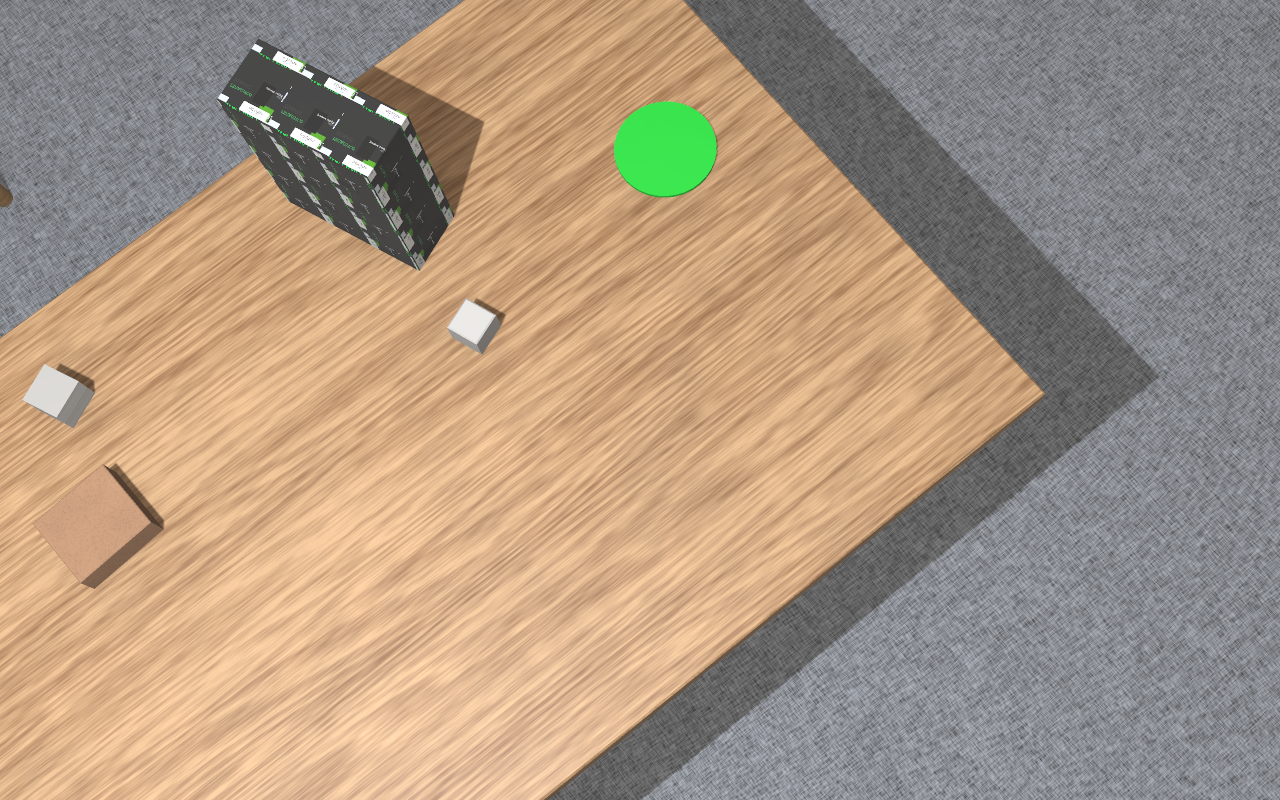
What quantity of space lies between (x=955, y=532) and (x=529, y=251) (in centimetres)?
105.7

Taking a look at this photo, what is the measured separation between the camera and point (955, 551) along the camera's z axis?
2302 millimetres

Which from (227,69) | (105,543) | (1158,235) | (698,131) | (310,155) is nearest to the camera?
(310,155)

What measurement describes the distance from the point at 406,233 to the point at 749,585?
0.431 metres

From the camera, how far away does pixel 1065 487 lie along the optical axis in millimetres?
2317

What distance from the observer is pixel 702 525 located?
139.4 cm

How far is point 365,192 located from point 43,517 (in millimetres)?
415

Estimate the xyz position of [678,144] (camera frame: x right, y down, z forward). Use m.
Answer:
(0.036, -0.239, 1.491)

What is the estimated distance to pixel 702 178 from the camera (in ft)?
4.855

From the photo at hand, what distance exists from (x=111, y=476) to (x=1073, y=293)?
151.1cm

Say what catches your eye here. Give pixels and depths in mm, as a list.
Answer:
- coaster [665, 149]: 1490 mm
- box [98, 526]: 1396 mm

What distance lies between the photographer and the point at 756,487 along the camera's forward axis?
1.400m

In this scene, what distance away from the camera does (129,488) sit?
1.436m

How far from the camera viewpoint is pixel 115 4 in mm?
2643

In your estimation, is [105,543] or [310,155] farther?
[105,543]

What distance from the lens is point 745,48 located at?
2544mm

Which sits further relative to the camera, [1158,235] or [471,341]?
[1158,235]

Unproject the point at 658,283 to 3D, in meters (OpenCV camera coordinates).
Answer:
(0.017, -0.107, 1.459)
